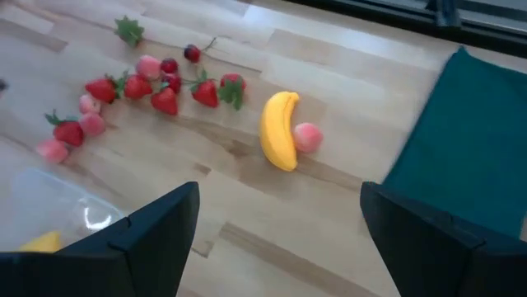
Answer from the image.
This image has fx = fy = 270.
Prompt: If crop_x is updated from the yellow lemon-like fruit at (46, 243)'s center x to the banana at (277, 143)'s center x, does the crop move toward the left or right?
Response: Right

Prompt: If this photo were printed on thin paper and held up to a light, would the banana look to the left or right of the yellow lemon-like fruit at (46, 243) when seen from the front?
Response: Right

